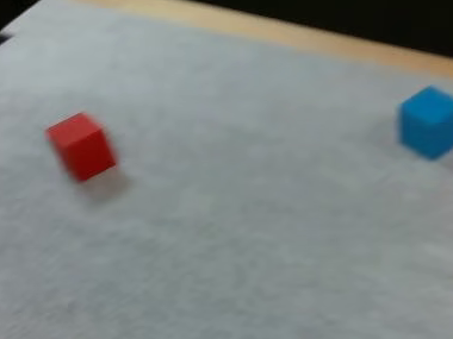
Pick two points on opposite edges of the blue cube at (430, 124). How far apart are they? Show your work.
Real size ≈ 5.2 cm
Edges: (415, 151), (447, 95)
Size in the image = √((447 − 415)² + (151 − 95)²) = 64 px
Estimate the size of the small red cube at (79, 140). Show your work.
Real size ≈ 5.2 cm
Edges: (68, 118), (96, 173)
Size in the image = √((96 − 68)² + (173 − 118)²) = 62 px
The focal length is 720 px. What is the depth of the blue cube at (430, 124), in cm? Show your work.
Depth = focal length × real size ÷ size in the image = 720 × 5.2 ÷ 64 = 58.5 cm
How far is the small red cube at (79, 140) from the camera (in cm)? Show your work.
Depth = focal length × real size ÷ size in the image = 720 × 5.2 ÷ 62 = 60.4 cm
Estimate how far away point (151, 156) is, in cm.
66.7
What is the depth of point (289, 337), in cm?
51.8
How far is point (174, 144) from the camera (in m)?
0.67
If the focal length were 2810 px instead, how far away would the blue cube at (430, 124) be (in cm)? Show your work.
Depth = focal length × real size ÷ size in the image = 2810 × 5.2 ÷ 64 = 228.3 cm
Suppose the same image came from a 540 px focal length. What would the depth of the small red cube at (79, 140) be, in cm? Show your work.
Depth = focal length × real size ÷ size in the image = 540 × 5.2 ÷ 62 = 45.3 cm
